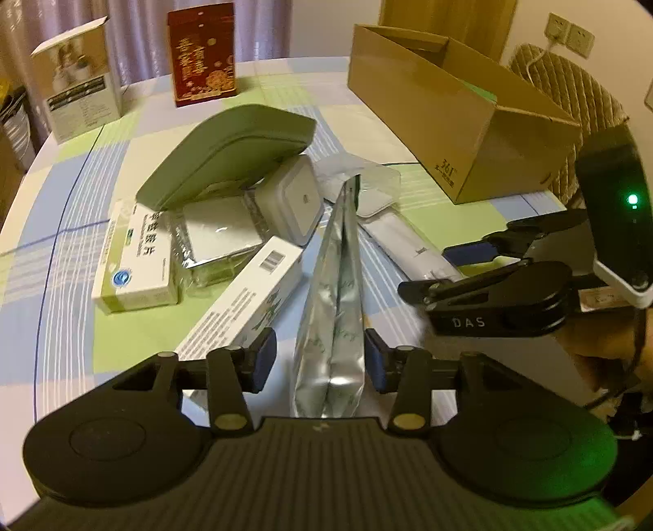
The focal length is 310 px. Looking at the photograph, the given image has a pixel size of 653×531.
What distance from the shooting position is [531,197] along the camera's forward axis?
0.35 meters

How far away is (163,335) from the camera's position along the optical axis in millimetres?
197

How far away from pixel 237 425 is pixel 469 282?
0.15 metres

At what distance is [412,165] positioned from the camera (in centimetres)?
35.4

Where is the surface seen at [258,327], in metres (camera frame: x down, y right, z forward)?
(0.044, -0.041, 0.191)

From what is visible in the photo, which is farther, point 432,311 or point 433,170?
point 433,170

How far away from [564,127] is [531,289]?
0.975ft

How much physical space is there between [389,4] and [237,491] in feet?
2.77

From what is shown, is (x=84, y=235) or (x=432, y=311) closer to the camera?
(x=432, y=311)

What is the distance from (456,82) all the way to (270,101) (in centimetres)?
29.1

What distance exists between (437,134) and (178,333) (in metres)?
0.33

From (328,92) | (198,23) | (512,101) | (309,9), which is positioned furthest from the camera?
(309,9)

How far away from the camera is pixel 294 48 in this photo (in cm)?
114.6

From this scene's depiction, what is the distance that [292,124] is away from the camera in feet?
0.67

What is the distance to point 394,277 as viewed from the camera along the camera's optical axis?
0.25 m

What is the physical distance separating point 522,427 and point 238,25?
5.146 ft

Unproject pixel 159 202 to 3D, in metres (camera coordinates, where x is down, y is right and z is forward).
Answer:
(-0.043, -0.120, 0.201)

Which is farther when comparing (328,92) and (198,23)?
(328,92)

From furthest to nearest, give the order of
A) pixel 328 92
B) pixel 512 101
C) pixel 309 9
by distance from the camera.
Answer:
pixel 309 9 > pixel 328 92 > pixel 512 101

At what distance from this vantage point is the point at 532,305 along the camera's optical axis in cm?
11.1

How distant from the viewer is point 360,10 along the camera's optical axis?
669 mm

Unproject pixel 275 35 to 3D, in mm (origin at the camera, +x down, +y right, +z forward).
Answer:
(-1083, -217, 1163)

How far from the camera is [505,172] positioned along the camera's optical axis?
29.4cm
